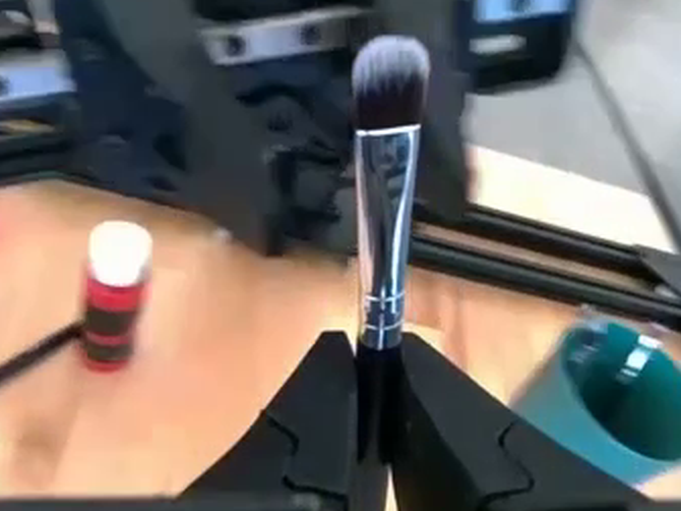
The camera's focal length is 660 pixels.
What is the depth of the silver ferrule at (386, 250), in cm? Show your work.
Actual span ~ 3.0 cm
Edge pixels: (386, 131), (386, 349)
Span in pixels = 349 - 131 = 218 px
Depth = focal length * actual span / span in pixels = 660 * 3.0 / 218 = 9.1 cm
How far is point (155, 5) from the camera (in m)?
0.14
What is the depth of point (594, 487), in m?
0.06
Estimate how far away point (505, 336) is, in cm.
51.1
